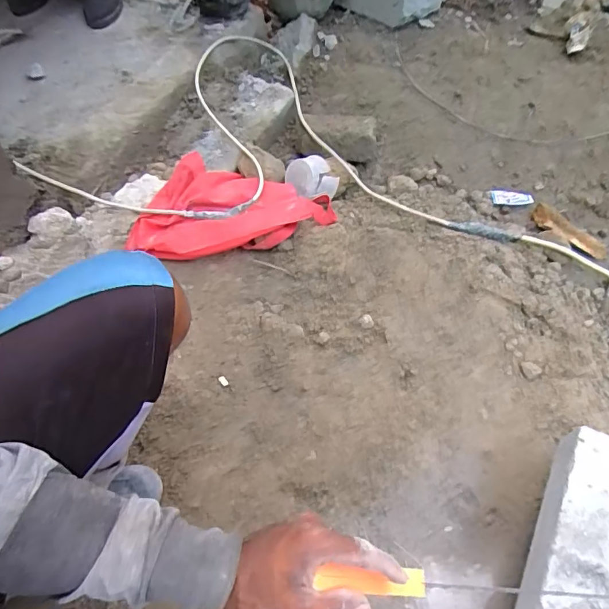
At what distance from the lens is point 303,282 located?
34.94 inches

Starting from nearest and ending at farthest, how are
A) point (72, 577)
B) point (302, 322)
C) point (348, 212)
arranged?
point (72, 577), point (302, 322), point (348, 212)

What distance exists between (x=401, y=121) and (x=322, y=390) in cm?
73.0

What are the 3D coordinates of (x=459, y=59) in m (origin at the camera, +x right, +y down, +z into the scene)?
(0.423, -0.667, 1.224)

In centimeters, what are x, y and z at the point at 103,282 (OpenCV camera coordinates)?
(-16.8, -1.8, 37.6)

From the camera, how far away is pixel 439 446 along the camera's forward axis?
2.346ft

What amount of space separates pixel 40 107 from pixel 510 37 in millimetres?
1286

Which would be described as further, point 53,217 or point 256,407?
point 53,217

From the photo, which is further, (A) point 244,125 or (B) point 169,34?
(B) point 169,34

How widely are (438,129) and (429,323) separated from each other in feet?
1.85

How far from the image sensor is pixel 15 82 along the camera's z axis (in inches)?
45.94

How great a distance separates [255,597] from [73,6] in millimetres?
1520

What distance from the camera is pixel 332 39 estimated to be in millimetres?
1241

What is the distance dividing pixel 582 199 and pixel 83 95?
1.23 meters

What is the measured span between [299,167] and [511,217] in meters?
0.49

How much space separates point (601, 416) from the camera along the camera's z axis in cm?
73.1

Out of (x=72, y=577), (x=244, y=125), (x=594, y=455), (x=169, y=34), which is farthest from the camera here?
(x=169, y=34)

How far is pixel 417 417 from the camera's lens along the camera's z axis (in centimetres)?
73.9

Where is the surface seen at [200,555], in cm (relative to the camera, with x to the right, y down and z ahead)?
(-8.2, 19.7, 35.2)

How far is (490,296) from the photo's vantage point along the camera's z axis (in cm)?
86.1

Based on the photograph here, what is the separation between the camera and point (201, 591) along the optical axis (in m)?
0.34

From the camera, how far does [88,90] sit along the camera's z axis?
1.14 m

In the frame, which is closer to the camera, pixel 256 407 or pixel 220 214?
pixel 256 407
